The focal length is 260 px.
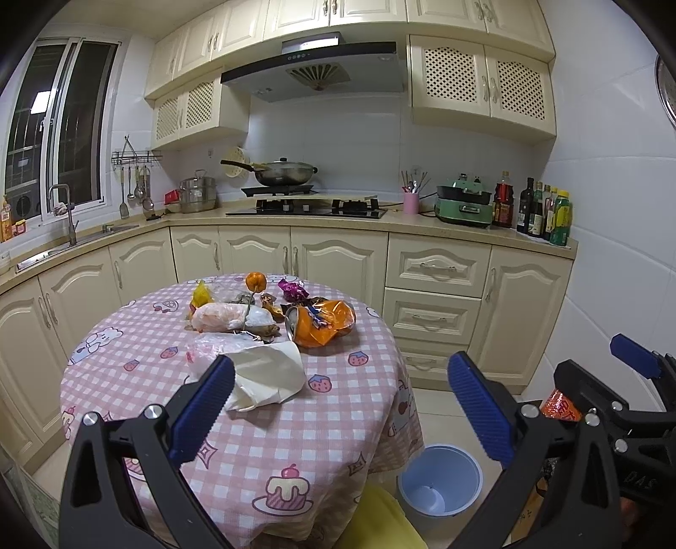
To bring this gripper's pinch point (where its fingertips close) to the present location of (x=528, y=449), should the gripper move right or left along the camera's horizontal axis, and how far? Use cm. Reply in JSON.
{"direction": "right", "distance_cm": 5.3}

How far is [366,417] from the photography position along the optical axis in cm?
24.1

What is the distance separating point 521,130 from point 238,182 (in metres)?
1.793

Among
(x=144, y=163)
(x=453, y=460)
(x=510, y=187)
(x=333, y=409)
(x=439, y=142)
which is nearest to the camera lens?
(x=333, y=409)

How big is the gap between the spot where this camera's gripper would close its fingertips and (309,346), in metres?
0.236

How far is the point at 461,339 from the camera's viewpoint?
3.345 feet

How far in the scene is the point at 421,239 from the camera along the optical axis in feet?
3.048

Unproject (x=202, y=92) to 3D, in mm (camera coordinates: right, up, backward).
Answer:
(-895, 1231, -1168)

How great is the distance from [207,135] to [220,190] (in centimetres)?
44.0

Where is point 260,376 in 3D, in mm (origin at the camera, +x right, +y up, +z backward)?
(-83, -96, -248)

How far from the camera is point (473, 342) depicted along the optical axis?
101.0 centimetres

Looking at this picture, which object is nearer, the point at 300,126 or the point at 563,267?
the point at 563,267

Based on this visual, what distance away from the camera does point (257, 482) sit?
161 millimetres

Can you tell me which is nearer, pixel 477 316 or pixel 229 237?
pixel 477 316

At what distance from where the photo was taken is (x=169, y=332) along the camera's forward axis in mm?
363

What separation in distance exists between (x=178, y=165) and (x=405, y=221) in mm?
1939

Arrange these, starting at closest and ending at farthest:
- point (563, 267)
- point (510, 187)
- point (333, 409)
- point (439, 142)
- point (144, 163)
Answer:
1. point (333, 409)
2. point (563, 267)
3. point (510, 187)
4. point (439, 142)
5. point (144, 163)

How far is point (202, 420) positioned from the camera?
0.075 m

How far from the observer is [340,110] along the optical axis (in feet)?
4.330

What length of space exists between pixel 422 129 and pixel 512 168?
56.9 centimetres

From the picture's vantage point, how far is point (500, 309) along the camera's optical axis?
3.039 feet

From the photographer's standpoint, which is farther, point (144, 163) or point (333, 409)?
point (144, 163)

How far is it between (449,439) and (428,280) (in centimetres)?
68.8

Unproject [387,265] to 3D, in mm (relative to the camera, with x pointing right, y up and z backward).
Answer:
(182, 67, -1002)

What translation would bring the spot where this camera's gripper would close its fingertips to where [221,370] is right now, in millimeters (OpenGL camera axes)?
(-50, -2, 32)

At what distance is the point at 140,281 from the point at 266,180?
86.9 cm

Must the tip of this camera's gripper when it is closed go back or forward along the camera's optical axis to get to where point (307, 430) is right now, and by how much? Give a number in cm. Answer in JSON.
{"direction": "forward", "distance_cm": 9.3}
